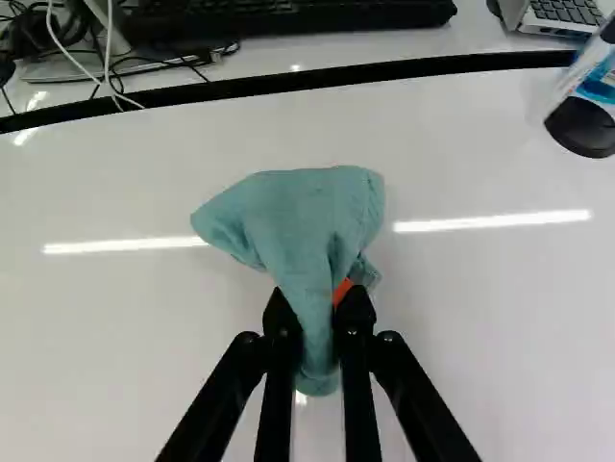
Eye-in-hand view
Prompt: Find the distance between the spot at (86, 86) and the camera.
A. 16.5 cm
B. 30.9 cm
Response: B.

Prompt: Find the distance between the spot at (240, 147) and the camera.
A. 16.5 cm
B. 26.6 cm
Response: B.

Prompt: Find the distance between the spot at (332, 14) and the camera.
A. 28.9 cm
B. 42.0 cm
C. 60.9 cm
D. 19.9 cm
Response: A.

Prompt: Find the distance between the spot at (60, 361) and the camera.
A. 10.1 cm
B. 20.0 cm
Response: B.

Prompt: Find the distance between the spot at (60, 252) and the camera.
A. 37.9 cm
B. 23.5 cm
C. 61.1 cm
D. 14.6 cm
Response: B.

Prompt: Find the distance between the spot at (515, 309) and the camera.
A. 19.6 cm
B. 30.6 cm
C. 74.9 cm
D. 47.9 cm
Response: A.

